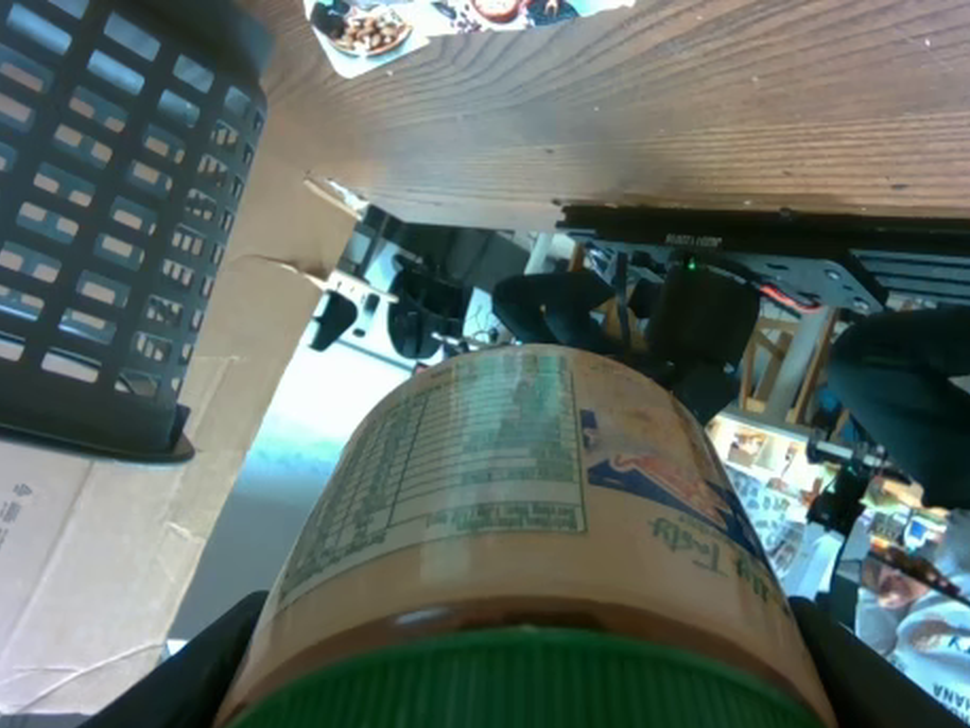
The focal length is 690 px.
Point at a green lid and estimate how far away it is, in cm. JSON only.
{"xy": [510, 697], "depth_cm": 5.8}
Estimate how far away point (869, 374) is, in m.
1.224
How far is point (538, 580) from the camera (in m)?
0.067
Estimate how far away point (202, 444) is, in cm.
80.5
